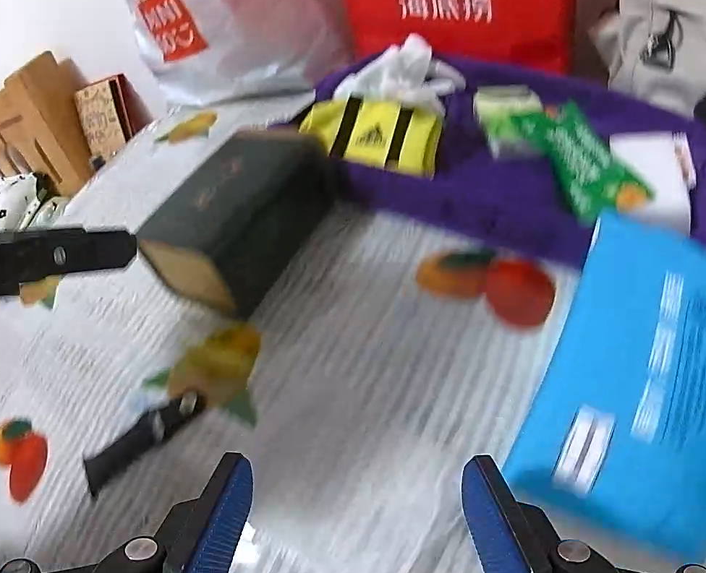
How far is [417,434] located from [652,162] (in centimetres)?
23.3

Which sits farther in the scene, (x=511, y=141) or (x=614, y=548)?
(x=511, y=141)

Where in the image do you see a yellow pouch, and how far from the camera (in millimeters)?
(374,136), 330 millimeters

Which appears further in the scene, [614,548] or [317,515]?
[317,515]

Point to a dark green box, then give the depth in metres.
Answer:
[240, 212], 0.244 metres

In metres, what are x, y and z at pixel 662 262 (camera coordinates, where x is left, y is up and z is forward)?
(-0.142, 0.016, 0.169)

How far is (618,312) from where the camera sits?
16.0 cm

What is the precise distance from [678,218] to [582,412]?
0.541 feet

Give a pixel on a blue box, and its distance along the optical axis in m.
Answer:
[638,378], 0.138 m

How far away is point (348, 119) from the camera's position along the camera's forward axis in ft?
1.120

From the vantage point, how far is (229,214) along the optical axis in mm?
242

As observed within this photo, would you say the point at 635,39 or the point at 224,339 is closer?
the point at 224,339

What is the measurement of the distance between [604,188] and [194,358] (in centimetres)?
27.8

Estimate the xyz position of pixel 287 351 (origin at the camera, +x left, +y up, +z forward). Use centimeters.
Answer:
(3.7, -3.7, 24.9)

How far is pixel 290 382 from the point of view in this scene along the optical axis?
0.772ft

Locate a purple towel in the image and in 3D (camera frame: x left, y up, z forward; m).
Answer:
(493, 198), at (-0.082, 0.053, 0.249)

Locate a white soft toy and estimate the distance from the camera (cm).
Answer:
(399, 71), 36.6 cm

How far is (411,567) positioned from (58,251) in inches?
7.63

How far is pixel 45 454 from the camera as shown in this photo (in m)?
0.232

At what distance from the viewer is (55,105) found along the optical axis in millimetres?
757

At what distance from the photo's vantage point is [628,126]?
0.320 m

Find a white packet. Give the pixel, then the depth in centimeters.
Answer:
(652, 176), 23.4 centimeters

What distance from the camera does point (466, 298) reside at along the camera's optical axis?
0.250m
